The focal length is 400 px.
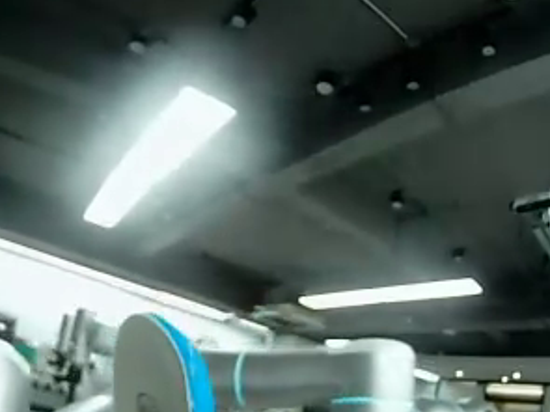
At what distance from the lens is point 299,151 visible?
2.772 meters

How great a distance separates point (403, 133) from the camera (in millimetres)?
2239

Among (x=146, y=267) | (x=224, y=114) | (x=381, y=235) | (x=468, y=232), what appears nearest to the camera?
(x=224, y=114)

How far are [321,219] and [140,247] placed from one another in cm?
212.2

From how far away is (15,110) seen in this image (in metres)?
2.742

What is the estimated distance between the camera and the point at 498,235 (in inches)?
131.39

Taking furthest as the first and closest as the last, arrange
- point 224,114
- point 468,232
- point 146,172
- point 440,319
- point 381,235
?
1. point 440,319
2. point 381,235
3. point 468,232
4. point 146,172
5. point 224,114

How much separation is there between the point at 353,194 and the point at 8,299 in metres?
4.022

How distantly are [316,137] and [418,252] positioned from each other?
1945mm

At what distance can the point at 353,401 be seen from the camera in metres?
0.475

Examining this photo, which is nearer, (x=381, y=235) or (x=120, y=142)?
(x=120, y=142)

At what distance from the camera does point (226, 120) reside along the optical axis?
1.860 meters

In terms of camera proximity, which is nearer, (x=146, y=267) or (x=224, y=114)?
(x=224, y=114)

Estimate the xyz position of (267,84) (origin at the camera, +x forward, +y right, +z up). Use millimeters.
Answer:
(2513, -20, 798)

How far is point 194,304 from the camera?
484.0 cm

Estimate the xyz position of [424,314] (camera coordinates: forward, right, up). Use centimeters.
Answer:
(500.3, 209.1, -134.5)

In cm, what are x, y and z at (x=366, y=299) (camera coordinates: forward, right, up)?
(417.8, 102.4, -97.1)

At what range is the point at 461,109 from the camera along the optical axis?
76.90 inches

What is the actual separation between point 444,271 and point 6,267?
16.975 feet

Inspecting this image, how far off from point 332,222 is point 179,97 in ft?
7.249

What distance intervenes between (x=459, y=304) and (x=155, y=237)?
153.97 inches

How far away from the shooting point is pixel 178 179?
3.443 m

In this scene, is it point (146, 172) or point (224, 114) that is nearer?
point (224, 114)
